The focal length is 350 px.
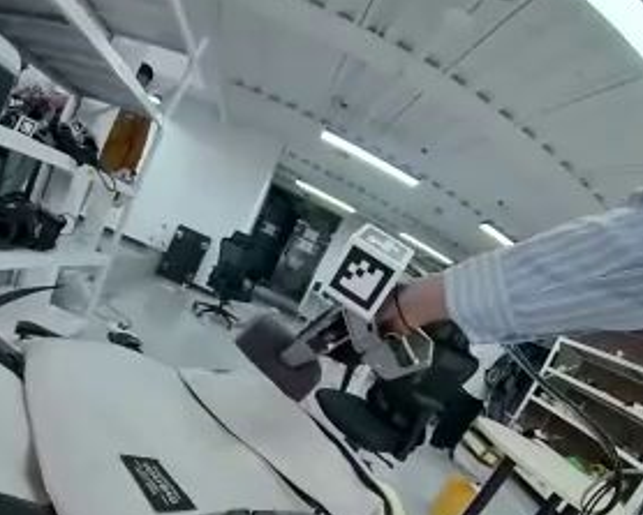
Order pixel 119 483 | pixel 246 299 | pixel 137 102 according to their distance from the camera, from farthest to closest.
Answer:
pixel 246 299
pixel 137 102
pixel 119 483

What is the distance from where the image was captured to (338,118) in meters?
4.410

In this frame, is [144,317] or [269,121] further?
[269,121]

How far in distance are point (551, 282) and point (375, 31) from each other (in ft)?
9.737

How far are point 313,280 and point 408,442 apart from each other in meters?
3.412

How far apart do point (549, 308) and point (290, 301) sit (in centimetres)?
468.2

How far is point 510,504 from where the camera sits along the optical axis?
2.614 metres

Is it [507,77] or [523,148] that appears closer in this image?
[507,77]

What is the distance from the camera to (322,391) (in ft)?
6.118

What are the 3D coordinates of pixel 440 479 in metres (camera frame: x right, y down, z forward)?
(1.070, 1.765, 2.529)

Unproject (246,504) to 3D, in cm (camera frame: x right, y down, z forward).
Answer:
(-4.4, 16.0, 18.6)

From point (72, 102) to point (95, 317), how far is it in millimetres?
1567

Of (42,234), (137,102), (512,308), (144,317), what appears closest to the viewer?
(512,308)

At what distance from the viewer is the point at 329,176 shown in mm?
5214

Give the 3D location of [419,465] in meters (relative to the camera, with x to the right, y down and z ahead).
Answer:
(0.896, 1.685, 2.616)

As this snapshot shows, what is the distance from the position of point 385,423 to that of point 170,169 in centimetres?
461.1

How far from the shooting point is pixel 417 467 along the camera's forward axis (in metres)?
2.570

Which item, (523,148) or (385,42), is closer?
(385,42)

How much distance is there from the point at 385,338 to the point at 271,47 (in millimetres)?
3744

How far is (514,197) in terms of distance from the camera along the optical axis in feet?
13.276

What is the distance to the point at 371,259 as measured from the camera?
1.211ft

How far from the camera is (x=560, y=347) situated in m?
4.307

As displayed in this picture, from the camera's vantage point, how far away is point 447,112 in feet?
10.753
